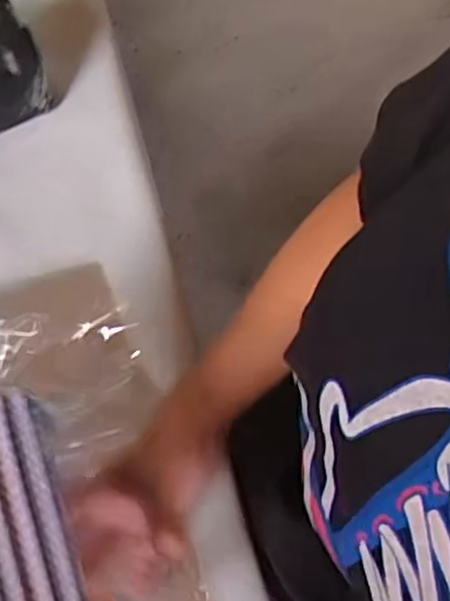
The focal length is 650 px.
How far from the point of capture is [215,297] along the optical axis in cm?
138.3

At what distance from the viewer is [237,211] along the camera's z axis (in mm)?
1493

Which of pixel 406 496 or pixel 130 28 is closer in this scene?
pixel 406 496

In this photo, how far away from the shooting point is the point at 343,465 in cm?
30.2

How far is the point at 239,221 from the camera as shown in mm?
1484

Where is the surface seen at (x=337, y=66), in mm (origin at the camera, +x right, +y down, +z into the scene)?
(257, -562, 1643)

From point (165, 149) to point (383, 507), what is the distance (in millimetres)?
1322

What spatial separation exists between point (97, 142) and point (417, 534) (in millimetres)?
427

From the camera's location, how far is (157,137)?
1511 millimetres

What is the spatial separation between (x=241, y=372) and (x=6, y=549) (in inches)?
7.54

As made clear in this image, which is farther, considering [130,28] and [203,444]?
[130,28]

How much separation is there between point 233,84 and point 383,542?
146.5cm

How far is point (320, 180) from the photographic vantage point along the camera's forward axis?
1559 millimetres

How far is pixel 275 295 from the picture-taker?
42.2 centimetres

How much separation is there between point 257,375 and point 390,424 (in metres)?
0.154

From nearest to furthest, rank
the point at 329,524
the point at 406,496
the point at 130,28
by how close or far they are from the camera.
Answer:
the point at 406,496
the point at 329,524
the point at 130,28

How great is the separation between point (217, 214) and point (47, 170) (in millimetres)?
927

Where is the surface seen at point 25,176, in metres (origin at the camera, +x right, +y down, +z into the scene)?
(-0.181, -0.112, 0.564)

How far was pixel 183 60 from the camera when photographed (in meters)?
1.720

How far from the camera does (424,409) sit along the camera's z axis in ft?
0.878

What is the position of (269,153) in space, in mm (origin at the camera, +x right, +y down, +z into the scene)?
(94, -345, 1574)

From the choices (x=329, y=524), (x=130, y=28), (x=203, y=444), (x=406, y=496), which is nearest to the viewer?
(x=406, y=496)

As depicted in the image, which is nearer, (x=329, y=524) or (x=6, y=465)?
(x=6, y=465)
